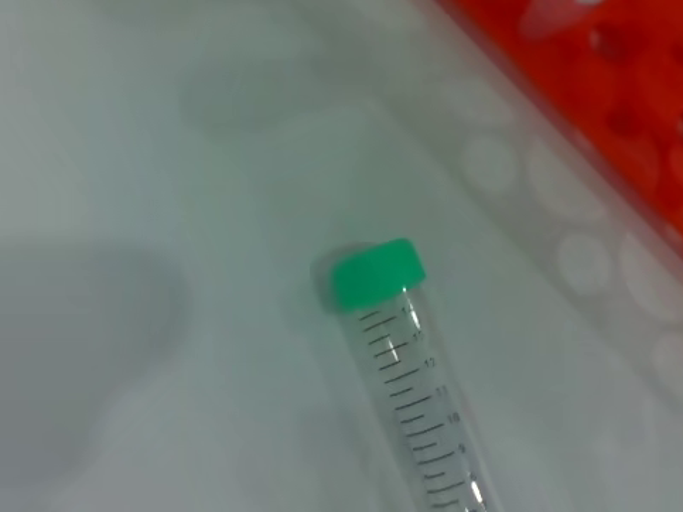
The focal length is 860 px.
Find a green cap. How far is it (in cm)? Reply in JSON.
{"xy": [376, 272], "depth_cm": 18.5}
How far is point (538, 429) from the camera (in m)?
0.20
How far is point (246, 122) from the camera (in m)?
0.20
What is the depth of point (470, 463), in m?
0.18
